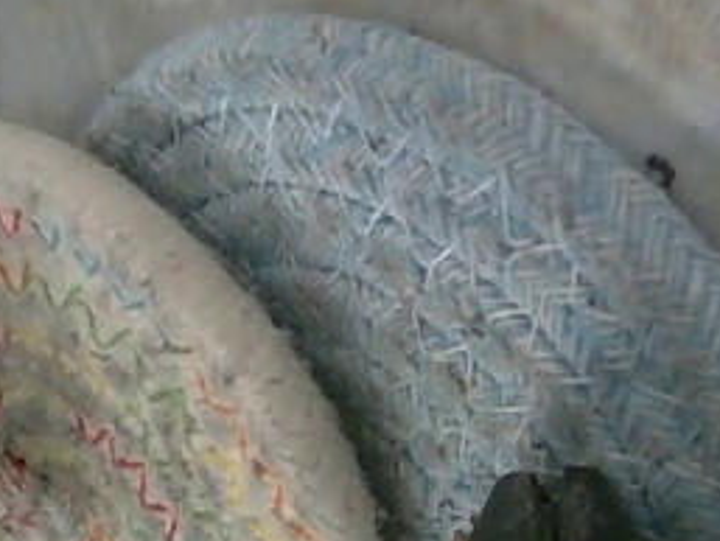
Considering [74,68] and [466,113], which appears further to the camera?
[74,68]

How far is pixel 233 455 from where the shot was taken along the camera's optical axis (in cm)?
11.1

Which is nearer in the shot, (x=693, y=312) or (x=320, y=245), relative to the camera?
(x=693, y=312)

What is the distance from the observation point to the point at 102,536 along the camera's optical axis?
140mm

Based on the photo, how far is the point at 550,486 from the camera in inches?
3.69

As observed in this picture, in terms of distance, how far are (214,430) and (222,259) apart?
1.6cm

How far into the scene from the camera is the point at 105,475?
133mm

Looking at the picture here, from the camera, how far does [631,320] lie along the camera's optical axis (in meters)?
0.085

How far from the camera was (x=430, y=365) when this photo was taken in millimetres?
100

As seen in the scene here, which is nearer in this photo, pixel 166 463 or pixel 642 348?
pixel 642 348

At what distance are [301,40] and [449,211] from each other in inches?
0.86

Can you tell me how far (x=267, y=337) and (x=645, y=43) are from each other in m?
0.046

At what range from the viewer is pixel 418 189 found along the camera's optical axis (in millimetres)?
94

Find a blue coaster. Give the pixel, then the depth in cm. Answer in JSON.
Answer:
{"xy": [547, 267], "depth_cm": 8.8}

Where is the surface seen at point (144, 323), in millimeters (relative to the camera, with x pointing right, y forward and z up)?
(-21, 113, -5)

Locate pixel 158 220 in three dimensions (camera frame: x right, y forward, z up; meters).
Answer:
(-0.019, 0.111, 0.005)

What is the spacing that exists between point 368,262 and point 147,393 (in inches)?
1.22

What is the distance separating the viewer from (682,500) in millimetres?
88
